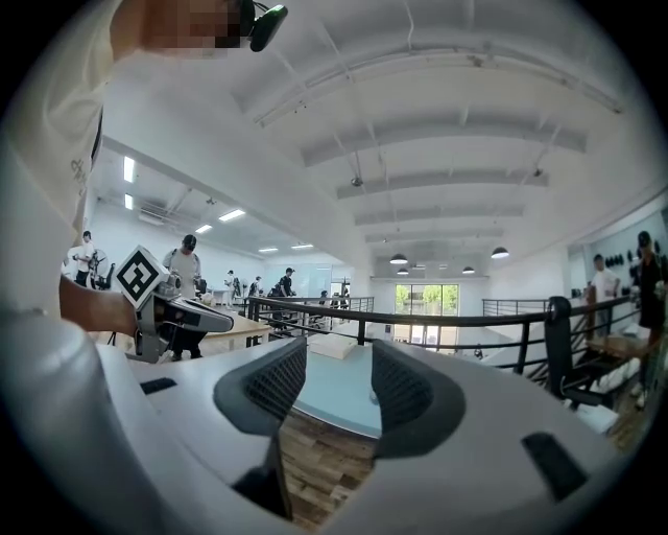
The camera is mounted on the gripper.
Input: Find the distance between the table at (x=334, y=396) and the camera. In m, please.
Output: about 0.524 m
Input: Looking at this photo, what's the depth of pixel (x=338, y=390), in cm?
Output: about 57.0 cm
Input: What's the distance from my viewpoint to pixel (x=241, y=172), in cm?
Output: about 179.7 cm
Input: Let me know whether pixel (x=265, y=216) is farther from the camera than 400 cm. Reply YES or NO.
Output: NO
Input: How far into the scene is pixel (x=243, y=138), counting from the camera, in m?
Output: about 1.717 m
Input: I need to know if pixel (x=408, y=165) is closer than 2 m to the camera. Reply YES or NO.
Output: NO
